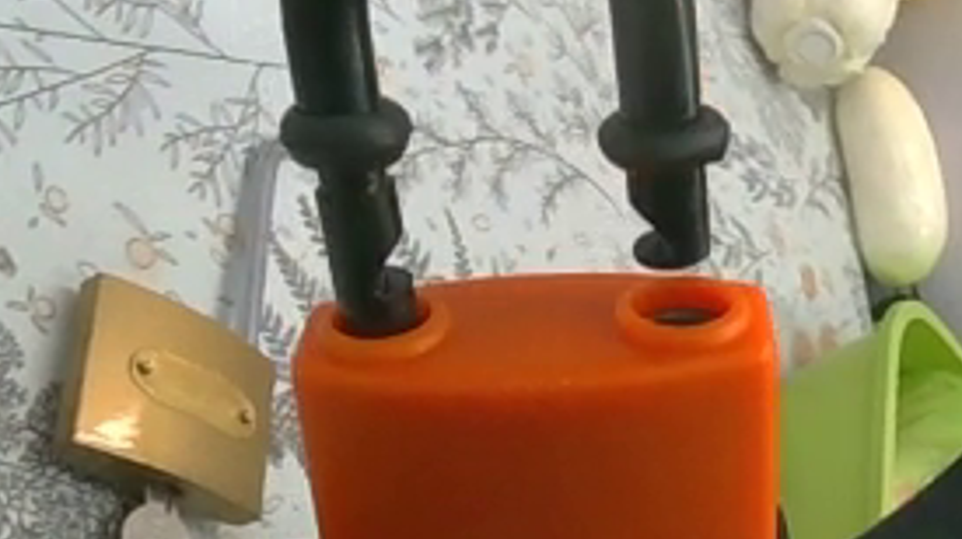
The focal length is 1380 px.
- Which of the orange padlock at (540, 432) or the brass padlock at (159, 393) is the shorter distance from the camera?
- The orange padlock.
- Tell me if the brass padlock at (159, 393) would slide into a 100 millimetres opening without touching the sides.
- Yes.
